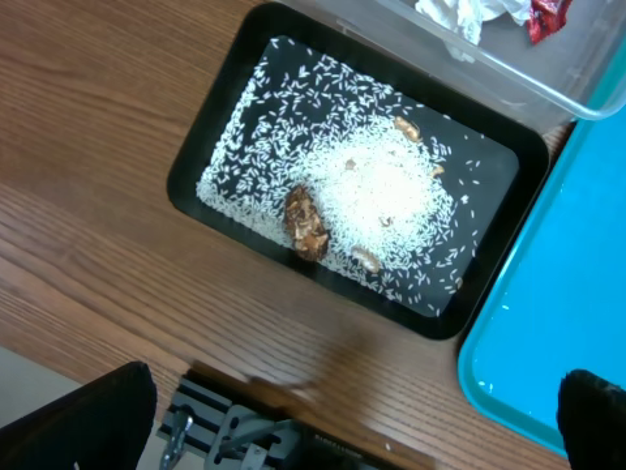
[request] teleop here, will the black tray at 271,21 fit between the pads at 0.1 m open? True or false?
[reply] false
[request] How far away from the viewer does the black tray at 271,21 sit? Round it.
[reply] 35 cm
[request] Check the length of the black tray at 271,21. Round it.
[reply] 28 cm
